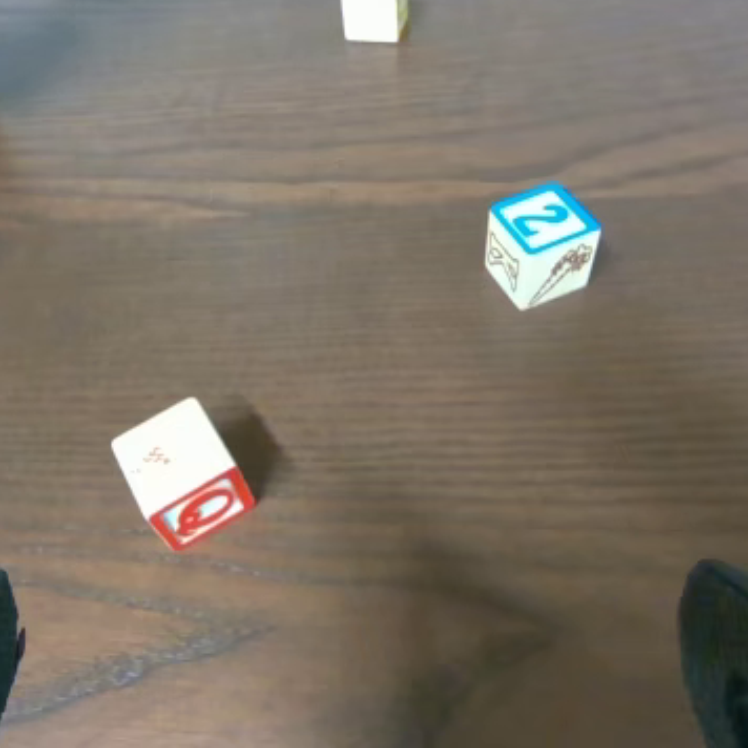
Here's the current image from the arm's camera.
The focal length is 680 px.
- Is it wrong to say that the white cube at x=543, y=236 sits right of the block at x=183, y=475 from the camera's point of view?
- No
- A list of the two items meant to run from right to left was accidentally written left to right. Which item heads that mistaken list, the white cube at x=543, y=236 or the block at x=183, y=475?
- The block
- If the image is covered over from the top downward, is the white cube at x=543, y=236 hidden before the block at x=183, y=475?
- Yes
